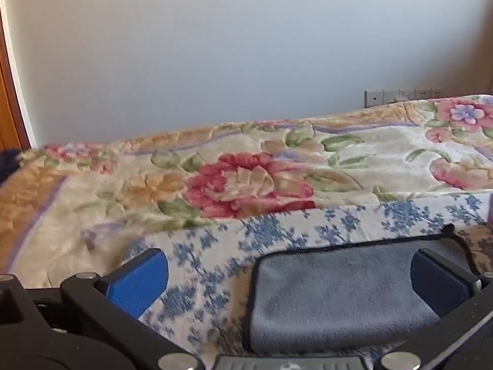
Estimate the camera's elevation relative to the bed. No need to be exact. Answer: 13 inches
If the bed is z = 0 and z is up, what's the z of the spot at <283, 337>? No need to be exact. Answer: 1 inch
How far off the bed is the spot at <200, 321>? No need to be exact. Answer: 0 inches
